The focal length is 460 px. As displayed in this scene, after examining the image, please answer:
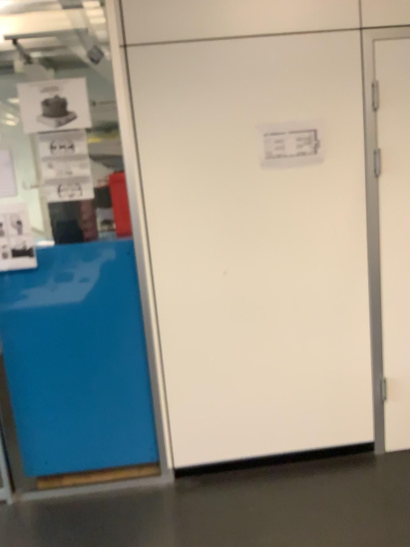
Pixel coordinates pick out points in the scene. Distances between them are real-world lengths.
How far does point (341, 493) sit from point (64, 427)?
1379 mm

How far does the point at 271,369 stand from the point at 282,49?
59.5 inches

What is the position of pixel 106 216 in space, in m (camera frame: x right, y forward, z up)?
(-0.62, 2.89, 0.35)

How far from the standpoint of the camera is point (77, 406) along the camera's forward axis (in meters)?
2.32

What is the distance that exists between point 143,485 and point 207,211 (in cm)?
142

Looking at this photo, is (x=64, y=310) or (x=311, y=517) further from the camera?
(x=64, y=310)

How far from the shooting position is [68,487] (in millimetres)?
2371

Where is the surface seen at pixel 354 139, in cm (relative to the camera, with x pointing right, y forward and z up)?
(70, 217, 62)

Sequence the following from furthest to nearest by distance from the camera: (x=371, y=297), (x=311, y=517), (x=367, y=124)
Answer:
(x=371, y=297) > (x=367, y=124) > (x=311, y=517)

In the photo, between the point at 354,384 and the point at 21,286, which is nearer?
the point at 21,286

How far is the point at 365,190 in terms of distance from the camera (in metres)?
2.21

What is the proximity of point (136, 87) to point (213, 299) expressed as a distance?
103 centimetres

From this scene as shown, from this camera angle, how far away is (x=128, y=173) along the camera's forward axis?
84.1 inches

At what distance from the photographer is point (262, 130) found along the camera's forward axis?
7.01ft

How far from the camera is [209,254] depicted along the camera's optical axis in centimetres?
221

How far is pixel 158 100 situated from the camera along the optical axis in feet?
6.80

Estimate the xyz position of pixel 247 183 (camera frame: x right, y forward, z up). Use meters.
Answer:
(0.20, 2.17, 0.41)

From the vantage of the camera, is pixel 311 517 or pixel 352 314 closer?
pixel 311 517

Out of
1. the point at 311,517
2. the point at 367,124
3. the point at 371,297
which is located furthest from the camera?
the point at 371,297

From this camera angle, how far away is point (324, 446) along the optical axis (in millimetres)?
2438

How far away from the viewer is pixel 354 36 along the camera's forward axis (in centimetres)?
209

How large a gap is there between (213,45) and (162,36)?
8.9 inches

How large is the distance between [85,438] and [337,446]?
1.31m
